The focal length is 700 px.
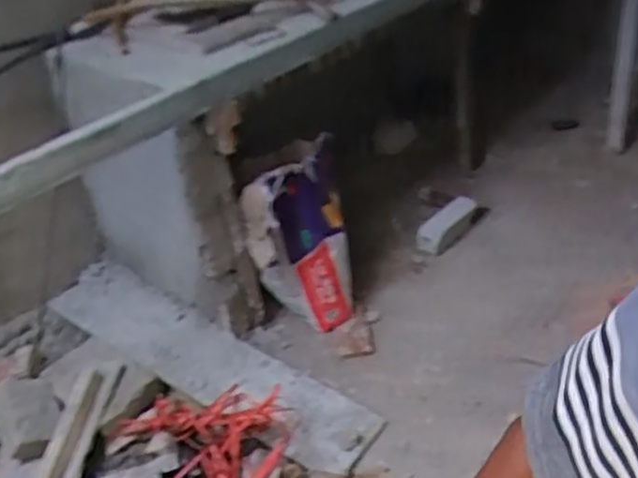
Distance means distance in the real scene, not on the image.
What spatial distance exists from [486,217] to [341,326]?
658mm

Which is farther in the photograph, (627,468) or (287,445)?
(287,445)

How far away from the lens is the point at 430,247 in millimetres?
2273

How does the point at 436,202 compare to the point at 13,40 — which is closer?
the point at 13,40

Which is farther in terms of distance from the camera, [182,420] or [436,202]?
[436,202]

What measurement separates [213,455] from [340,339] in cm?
48.9

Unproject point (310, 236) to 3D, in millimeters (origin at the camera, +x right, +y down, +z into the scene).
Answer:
(-23, -6, 1830)

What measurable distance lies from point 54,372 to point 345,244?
0.841 metres

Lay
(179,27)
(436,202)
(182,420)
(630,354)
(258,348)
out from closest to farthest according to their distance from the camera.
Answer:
1. (630,354)
2. (179,27)
3. (182,420)
4. (258,348)
5. (436,202)

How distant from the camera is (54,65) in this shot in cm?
165.3

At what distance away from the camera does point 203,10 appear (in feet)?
5.255

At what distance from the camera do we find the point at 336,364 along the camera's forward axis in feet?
6.276

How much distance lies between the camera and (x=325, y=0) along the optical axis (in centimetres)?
165.3

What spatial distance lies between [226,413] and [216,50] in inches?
33.66

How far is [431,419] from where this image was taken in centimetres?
170.4

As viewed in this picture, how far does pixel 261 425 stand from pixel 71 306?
0.701 metres

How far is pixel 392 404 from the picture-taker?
5.808ft

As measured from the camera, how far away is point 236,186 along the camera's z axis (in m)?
1.743

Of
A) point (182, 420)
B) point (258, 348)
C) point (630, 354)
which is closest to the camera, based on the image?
point (630, 354)

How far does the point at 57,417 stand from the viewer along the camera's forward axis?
1776 mm

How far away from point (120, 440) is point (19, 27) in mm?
998

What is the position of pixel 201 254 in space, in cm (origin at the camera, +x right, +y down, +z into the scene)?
(-30.2, 4.0, 181.8)

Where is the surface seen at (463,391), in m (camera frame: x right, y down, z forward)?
(0.370, 0.391, 1.777)
